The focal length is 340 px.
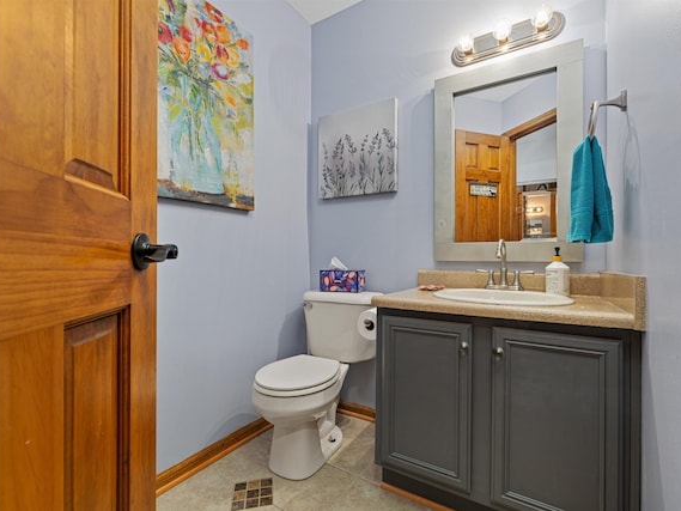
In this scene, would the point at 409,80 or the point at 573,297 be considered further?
the point at 409,80

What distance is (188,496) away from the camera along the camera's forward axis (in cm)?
140

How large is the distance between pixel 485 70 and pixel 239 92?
4.09 ft

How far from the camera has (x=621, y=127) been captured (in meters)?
1.16

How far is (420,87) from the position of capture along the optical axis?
1.85 metres

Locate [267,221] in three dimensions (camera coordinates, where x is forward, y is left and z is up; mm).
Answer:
(1967, 422, 195)

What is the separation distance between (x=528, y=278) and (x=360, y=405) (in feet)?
3.93

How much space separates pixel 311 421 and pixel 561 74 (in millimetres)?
1938

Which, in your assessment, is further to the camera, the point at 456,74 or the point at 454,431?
the point at 456,74

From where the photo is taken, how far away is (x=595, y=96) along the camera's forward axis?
1.42 meters

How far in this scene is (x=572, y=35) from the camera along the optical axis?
1.46 m

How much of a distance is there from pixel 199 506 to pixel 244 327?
776 millimetres

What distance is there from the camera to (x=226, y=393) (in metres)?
1.72

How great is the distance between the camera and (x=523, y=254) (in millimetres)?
1572

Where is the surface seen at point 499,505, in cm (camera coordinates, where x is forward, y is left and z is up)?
(115, -56, -87)

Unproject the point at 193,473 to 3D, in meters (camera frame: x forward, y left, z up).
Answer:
(1.53, 0.66, -0.98)

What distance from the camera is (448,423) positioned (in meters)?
1.23

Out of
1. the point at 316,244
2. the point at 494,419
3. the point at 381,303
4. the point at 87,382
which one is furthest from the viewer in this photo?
the point at 316,244

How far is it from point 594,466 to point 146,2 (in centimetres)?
162

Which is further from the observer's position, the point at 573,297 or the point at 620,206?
the point at 573,297

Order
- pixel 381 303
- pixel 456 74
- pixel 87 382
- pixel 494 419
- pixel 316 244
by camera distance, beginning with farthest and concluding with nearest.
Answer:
pixel 316 244
pixel 456 74
pixel 381 303
pixel 494 419
pixel 87 382

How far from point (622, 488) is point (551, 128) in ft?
4.61

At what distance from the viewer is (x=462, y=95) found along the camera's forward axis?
1733 millimetres
